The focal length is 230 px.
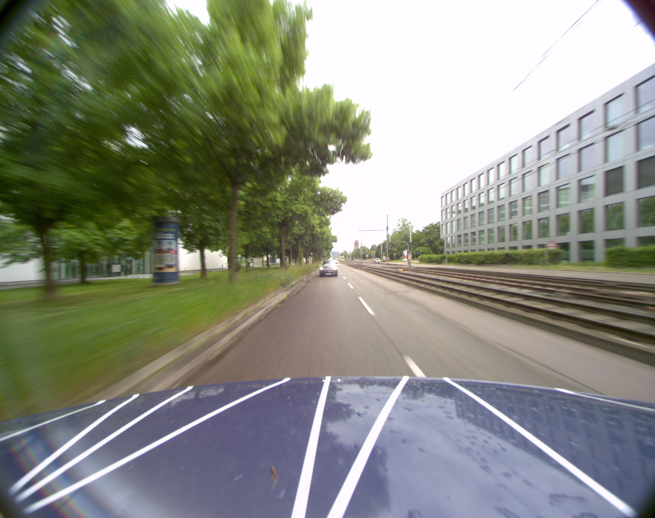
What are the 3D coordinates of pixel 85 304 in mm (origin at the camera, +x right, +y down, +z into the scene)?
(-9163, 1620, 8674)

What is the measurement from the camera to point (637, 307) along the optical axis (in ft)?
20.7

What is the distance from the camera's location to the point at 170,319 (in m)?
3.71

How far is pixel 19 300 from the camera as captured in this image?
11.4 metres

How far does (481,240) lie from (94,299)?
5222 cm

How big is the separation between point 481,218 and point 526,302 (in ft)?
143

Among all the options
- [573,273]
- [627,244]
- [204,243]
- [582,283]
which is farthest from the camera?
[627,244]

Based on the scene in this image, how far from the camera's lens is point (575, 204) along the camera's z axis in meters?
26.7

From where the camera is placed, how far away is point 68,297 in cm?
1082

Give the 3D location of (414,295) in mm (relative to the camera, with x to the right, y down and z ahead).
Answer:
(3765, 1492, 10074)

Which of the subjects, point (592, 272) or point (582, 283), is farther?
point (592, 272)

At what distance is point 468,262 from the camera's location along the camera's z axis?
36.7 meters

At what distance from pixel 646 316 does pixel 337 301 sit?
8410 mm

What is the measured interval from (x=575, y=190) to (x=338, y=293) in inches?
1320

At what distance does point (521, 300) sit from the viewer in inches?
317

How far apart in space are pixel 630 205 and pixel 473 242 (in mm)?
24658

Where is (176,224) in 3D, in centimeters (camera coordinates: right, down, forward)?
(-910, -218, 1371)

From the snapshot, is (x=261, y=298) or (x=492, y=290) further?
(x=492, y=290)

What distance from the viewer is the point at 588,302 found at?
7.49 m

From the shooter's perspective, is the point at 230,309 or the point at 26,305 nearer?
the point at 230,309

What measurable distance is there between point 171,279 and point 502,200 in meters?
46.7

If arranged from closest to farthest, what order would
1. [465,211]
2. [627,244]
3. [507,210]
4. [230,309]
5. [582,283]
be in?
[230,309], [582,283], [627,244], [507,210], [465,211]

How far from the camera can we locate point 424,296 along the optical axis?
9.67 m
